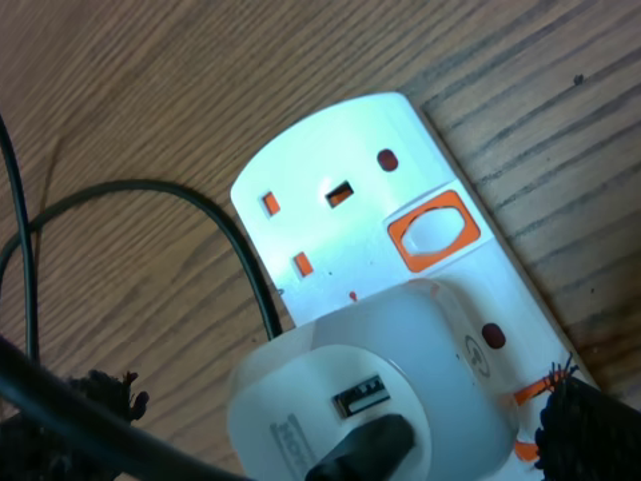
Measured from the camera, pixel 370,386 is 8.9 centimeters away.
The distance separating pixel 638,229 and pixel 433,319 is roughly 7.1 centimeters.
Between pixel 638,229 and pixel 210,143, the one that lies farther from the camera is pixel 210,143.
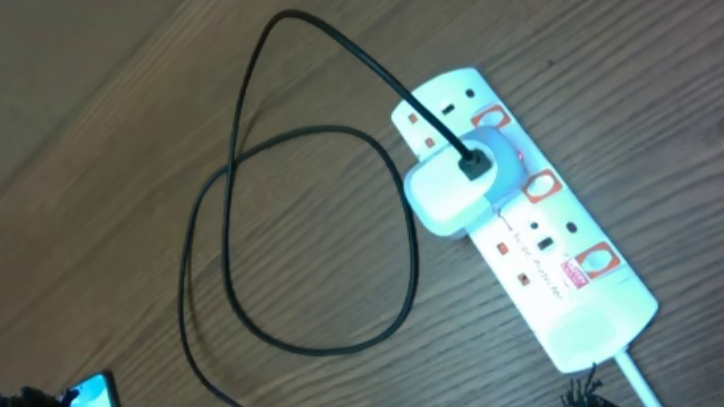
Measured from the camera, pixel 129,352 is 47.6 centimeters away.
The distance separating pixel 572,333 and pixel 206,127 is roughly 35.5 centimeters.
Between pixel 285,16 and pixel 482,366, the one that lies farther from the camera is pixel 285,16.
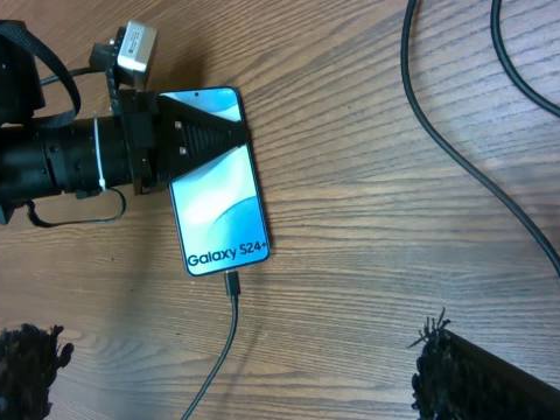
Measured from the camera, pixel 70,305 is 54.5 centimeters away.
The distance separating pixel 132,357 and pixel 520,341 is roughly 42.6 centimeters.
Between pixel 520,341 and pixel 53,362, the one that lies farther from the camera is pixel 520,341.
